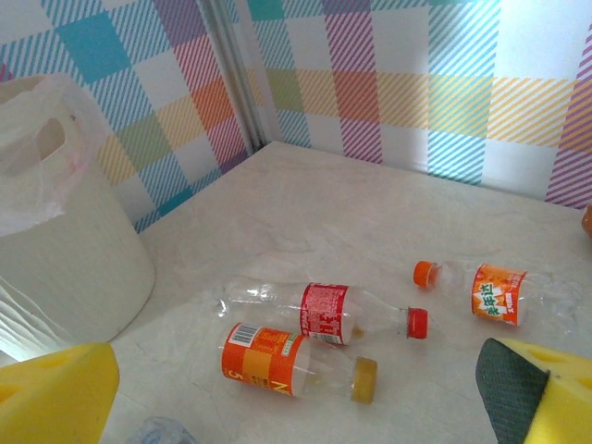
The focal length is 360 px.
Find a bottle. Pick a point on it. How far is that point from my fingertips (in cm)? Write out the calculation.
Where the fingertips would meet: at (297, 360), depth ≈ 9.3 cm
Bottle: at (331, 314), depth ≈ 37.2 cm
Ahead = object depth - fingertip depth = 37.2 - 9.3 = 27.9 cm
Right of the fingertips ≈ 3.9 cm
Down from the fingertips ≈ 5.8 cm
Distance = √(ahead² + right² + down²) = √(27.9² + 3.9² + 5.8²) = 28.8 cm
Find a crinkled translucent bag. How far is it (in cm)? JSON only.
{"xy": [50, 143], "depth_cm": 38.4}
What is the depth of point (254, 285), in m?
0.449
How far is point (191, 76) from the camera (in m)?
0.730
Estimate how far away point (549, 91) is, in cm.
43.1
